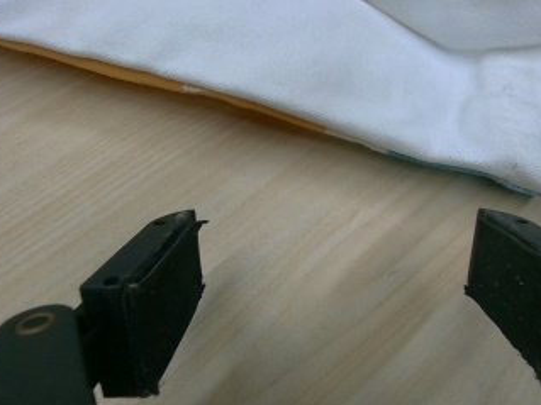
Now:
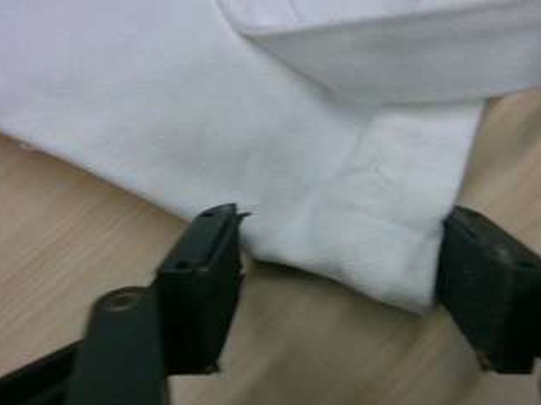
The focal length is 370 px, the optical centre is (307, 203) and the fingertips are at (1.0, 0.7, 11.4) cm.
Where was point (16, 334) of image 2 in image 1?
[14, 282]
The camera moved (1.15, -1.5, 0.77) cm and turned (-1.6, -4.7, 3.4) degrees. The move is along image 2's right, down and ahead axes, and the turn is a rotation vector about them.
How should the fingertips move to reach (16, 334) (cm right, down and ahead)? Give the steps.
In image 1: (14, 282)
Lens distortion: small
With the camera's turn undone = (14, 282) rotated by (1.6, 4.7, -3.4) degrees = (66, 282)
Parallax in y = 282 - 334 = -52 px
Pixels from centre = 282 - 203 = 79 px
Depth = (focal length × move down - pixels from centre × move ahead) / parallax = (370 × (-1.5) - 79 × 0.77) / (-52) = (-555 - 60.83) / (-52) = -615.83 / (-52) = 11.8 cm
Right of the camera = (x - centre x) × depth / focal length = (16 - 307) × 11.8 / 370 = -9.3 cm
Down from the camera = (y - centre y) × depth / focal length = (334 - 203) × 11.8 / 370 = 4.2 cm
Offset = (right, down, depth) - fingertips = (-9.3, 4.2, 11.8) - (1.0, 0.7, 11.4) = (-10.3, 3.5, 0.4) cm
Between the fingers? no
